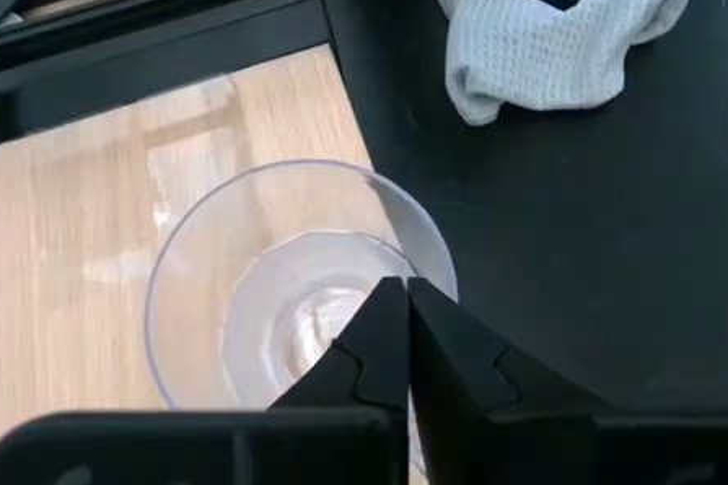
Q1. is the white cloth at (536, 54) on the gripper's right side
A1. Yes.

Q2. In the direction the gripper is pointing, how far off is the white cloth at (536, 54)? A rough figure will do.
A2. Roughly 29 centimetres.

